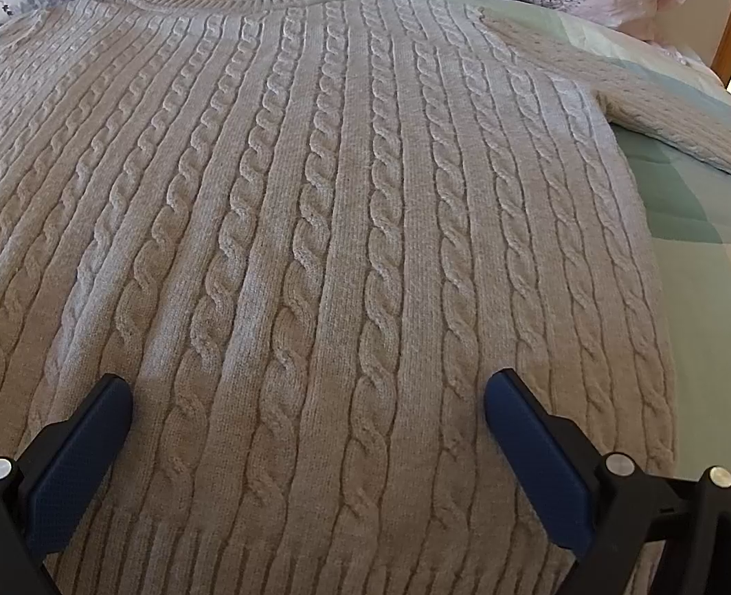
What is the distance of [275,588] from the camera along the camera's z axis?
0.084 meters

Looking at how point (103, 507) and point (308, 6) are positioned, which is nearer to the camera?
point (103, 507)

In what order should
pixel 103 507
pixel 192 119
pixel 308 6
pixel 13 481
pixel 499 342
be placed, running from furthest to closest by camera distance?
pixel 308 6
pixel 192 119
pixel 499 342
pixel 103 507
pixel 13 481

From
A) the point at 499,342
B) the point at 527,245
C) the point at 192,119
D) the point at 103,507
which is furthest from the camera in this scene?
the point at 192,119

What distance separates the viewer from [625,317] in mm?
136

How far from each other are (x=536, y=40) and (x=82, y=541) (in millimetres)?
410

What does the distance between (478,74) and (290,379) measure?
210 mm

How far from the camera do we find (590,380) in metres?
0.122

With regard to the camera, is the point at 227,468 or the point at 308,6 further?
the point at 308,6

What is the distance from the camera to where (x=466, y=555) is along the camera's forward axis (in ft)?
0.306

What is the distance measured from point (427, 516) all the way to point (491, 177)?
134 millimetres

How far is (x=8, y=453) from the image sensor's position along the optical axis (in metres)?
0.085

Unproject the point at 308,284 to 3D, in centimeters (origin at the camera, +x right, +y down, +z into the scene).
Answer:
(-1.8, -0.4, 13.1)

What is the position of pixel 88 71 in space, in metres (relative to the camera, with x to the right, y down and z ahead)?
(-0.174, -0.145, 0.199)

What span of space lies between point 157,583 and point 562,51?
408 millimetres

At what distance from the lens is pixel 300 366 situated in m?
0.115

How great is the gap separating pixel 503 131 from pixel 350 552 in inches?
7.46

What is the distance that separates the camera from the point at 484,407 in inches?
4.49

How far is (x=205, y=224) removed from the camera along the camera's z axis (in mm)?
140

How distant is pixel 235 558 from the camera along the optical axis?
87 millimetres

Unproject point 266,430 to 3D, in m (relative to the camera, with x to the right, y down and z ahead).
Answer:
(-0.025, 0.035, 0.105)

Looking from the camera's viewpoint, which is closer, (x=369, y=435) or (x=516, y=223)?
(x=369, y=435)

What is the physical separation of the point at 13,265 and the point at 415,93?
20.7cm
